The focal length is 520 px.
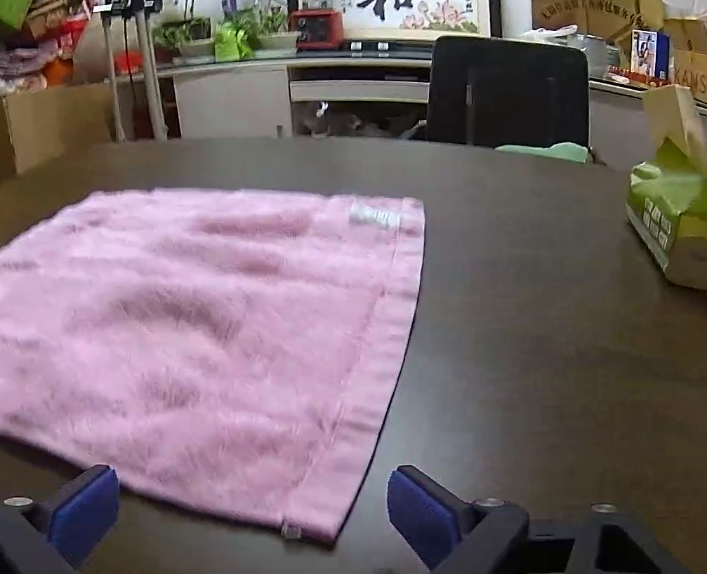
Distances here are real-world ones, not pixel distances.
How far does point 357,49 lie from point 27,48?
143.4 cm

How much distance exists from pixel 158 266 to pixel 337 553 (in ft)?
0.785

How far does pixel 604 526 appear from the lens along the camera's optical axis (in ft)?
0.259

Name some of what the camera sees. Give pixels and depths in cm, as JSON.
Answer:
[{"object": "green tissue box", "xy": [694, 231], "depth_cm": 32.4}]

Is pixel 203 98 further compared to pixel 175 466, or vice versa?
pixel 203 98

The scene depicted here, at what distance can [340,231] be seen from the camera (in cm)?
37.9

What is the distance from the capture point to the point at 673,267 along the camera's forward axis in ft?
1.108

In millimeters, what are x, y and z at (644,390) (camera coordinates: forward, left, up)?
(240, -155, -47)

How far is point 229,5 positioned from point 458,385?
2.073 m

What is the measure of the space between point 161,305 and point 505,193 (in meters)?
0.353

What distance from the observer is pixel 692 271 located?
0.333 meters

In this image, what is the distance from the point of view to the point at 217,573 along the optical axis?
14.9 centimetres

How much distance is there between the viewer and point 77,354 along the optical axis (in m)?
0.243

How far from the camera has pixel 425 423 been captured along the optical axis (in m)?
0.219

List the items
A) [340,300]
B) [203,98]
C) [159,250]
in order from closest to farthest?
[340,300]
[159,250]
[203,98]

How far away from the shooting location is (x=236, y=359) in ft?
0.810

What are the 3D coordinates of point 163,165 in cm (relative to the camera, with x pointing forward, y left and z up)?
(60.6, 22.7, 15.4)

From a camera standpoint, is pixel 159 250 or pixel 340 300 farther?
pixel 159 250
